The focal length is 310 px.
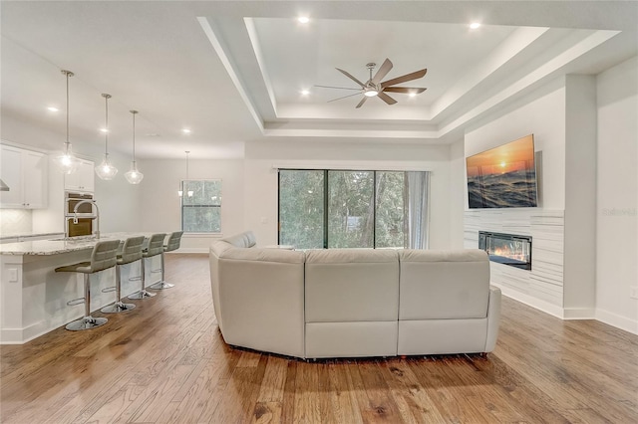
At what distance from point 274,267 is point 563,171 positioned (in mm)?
3529

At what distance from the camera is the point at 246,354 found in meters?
2.65

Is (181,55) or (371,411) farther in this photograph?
(181,55)

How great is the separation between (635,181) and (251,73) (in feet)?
14.5

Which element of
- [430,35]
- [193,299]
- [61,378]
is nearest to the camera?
[61,378]

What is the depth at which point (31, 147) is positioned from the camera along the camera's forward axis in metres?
5.39

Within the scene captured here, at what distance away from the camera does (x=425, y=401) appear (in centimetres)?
199

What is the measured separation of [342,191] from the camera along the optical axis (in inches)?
268

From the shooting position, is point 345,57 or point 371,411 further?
point 345,57

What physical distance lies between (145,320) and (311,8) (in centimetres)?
359

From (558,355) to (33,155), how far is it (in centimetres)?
802

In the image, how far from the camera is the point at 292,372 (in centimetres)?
235

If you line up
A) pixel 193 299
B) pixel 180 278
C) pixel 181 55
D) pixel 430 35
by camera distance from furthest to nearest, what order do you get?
1. pixel 180 278
2. pixel 193 299
3. pixel 430 35
4. pixel 181 55

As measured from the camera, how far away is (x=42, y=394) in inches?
81.7

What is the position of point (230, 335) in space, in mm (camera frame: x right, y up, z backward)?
(-779, -1096, -2697)

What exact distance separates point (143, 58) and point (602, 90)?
16.5 feet

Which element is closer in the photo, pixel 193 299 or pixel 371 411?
pixel 371 411

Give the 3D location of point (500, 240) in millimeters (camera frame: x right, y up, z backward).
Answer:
(2811, -439, -4719)

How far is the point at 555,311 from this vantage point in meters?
3.63

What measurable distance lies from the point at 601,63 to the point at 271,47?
3.71 meters

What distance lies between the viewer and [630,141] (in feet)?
10.5

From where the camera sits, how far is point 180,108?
183 inches

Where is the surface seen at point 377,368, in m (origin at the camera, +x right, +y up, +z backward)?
(0.46, -1.24, -2.41)
